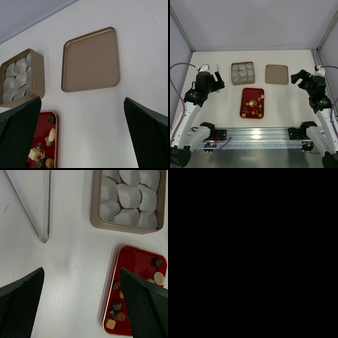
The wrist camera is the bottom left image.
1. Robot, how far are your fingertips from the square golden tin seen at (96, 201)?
Close to 22.8 centimetres.
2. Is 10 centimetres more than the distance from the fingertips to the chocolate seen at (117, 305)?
No.
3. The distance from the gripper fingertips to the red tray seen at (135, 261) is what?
The fingertips are 28.9 centimetres from the red tray seen at (135, 261).
